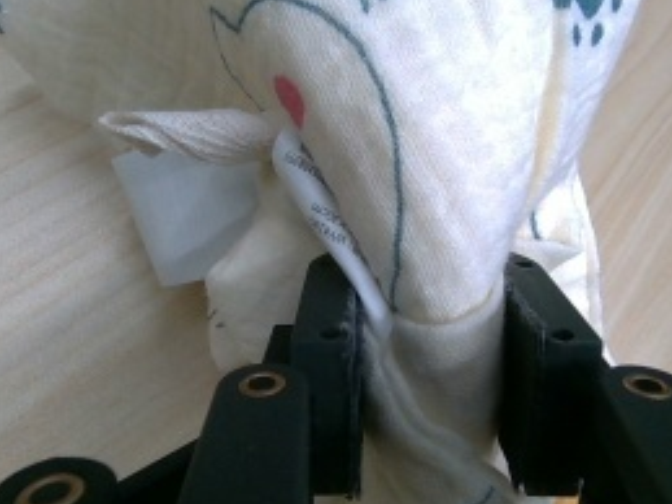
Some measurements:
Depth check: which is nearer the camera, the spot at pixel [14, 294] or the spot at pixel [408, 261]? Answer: spot at pixel [408, 261]
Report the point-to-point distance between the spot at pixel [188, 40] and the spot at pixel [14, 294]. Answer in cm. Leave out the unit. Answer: 8.2
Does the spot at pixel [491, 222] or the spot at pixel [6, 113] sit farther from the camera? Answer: spot at pixel [6, 113]
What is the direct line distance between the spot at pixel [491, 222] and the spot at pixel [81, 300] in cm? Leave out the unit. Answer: 10.7
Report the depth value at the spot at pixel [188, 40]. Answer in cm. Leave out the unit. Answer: 9.2
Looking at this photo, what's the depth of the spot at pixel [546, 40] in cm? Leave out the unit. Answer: 7.4
